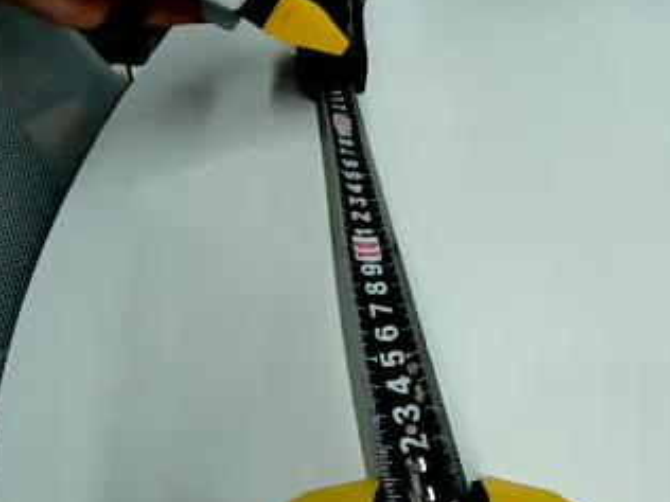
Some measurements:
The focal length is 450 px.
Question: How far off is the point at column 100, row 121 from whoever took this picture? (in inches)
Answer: Approx. 14.1 in.

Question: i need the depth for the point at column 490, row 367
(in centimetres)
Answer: Approx. 14.1 cm.

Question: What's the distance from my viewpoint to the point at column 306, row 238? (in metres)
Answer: Approx. 0.200 m.

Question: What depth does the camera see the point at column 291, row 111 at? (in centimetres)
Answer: Approx. 29.0 cm.

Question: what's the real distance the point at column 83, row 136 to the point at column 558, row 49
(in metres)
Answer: Approx. 0.401 m.

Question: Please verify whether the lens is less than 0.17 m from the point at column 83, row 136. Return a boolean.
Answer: False

